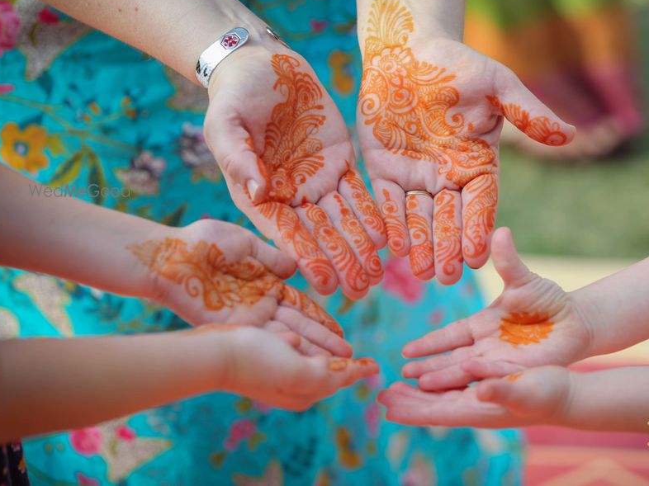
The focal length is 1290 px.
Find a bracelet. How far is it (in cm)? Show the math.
Pixel: (225, 51)
Endpoints: (195, 69), (268, 25)
Apparent span = √((268 - 195)² + (69 - 25)²) = 85 px
True span ≈ 5.3 cm
Distance = focal length · true span / apparent span = 1290 · 5.3 / 85 = 80.4 cm
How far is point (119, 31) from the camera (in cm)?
79.1
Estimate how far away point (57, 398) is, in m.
0.65
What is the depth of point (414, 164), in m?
0.86
